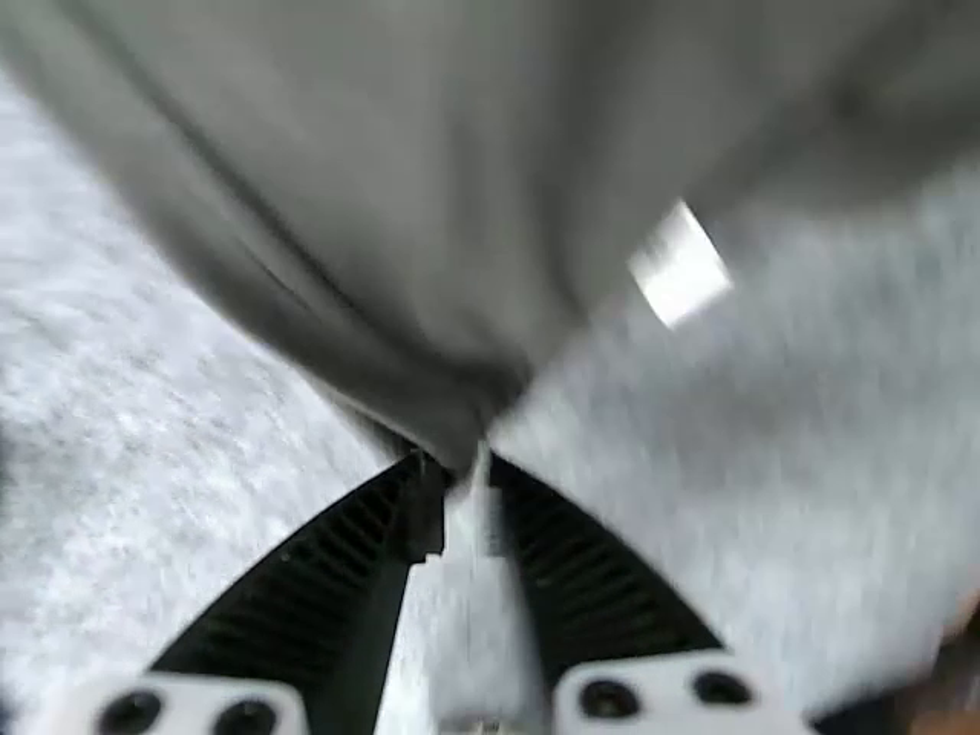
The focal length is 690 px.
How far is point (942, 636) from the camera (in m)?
0.217
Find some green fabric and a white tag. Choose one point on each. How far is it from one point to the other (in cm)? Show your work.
Green fabric: pixel (431, 230), depth ≈ 15.4 cm
White tag: pixel (679, 264), depth ≈ 16.0 cm
Gap across the image ≈ 5.7 cm
Depth gap = 16.0 - 15.4 = 0.6 cm
Distance = √(gap across the image² + depth gap²) = √(5.7² + 0.6²) = 5.7 cm
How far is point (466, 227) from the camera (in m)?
0.153
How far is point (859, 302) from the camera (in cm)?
16.5
